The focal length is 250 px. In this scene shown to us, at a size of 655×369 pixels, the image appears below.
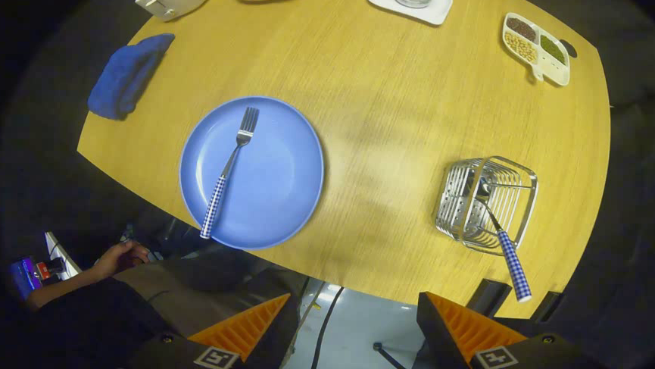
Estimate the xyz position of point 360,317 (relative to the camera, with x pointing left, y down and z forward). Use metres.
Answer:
(-0.139, 0.739, 1.044)

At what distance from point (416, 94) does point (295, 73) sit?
167mm

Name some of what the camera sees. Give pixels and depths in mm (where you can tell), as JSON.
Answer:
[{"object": "fork", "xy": [227, 171], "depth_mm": 303}, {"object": "bench", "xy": [386, 95], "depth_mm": 299}, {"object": "plate", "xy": [281, 179], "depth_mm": 312}, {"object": "spoon", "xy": [507, 254]}, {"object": "wire cutlery holder", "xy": [494, 202]}]

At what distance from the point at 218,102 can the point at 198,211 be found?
0.179m

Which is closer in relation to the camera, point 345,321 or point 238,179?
point 238,179

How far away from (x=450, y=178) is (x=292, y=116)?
0.213 m

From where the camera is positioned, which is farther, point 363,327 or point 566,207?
point 363,327

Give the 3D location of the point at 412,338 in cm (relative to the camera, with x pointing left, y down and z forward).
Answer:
(-41.9, 92.8, 101.2)

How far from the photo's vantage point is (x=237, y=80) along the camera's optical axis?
32.3 centimetres

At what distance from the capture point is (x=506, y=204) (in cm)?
28.2

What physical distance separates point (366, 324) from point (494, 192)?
1.094 metres

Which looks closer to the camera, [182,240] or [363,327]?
[182,240]

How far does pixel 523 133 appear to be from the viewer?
276mm

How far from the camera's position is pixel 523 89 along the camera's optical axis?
272 millimetres

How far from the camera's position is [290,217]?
302 millimetres

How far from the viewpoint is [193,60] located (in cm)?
33.4

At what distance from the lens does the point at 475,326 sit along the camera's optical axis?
8.3 cm

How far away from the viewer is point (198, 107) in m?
0.331
